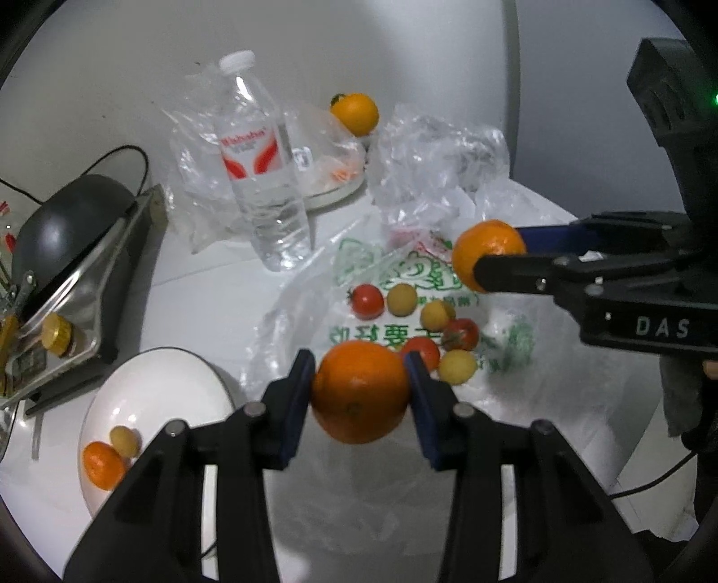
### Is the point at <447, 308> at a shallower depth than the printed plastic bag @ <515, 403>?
no

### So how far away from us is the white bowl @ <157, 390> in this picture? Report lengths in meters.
0.175 meters

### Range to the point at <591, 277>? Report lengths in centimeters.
7.1 centimeters

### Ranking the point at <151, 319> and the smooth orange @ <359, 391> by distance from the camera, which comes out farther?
the point at <151, 319>

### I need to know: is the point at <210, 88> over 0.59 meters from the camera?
no

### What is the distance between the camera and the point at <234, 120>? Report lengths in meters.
0.182 meters

